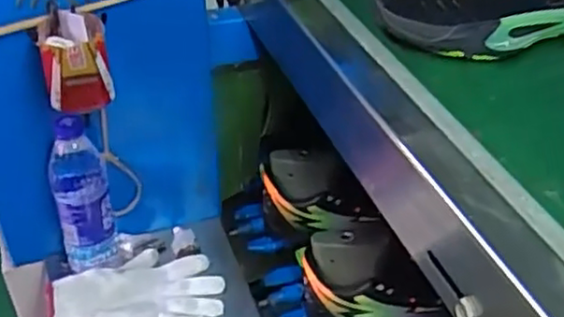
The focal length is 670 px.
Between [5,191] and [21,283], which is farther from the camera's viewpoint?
[21,283]

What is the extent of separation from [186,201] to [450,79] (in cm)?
47.5

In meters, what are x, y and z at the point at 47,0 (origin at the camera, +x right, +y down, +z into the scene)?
(-0.252, -0.170, 0.739)

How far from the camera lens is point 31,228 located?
2.905 ft

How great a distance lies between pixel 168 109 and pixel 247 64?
0.12 m

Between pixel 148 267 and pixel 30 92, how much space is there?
0.852 ft

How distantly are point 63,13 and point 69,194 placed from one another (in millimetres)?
222

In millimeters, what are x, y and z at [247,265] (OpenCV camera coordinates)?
(-50, 155, 989)

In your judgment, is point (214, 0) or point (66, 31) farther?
point (214, 0)

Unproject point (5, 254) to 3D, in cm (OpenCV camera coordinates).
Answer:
(-36.0, 12.5, 90.8)

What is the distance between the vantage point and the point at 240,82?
886 millimetres

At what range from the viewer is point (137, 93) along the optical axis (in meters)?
0.83

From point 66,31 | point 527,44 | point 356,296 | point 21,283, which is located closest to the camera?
point 527,44

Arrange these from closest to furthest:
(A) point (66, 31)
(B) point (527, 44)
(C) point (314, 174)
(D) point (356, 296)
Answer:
1. (B) point (527, 44)
2. (A) point (66, 31)
3. (D) point (356, 296)
4. (C) point (314, 174)

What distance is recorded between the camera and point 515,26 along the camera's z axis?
1.854 feet

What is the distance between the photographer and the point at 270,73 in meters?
0.87

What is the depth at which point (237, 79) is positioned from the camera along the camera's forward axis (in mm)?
884

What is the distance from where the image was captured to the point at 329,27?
67.5 cm

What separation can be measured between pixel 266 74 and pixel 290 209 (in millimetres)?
194

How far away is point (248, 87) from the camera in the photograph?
0.89m

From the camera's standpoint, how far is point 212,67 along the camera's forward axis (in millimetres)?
835

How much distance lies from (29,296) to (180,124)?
0.36 m

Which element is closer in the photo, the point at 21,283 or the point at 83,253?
the point at 83,253
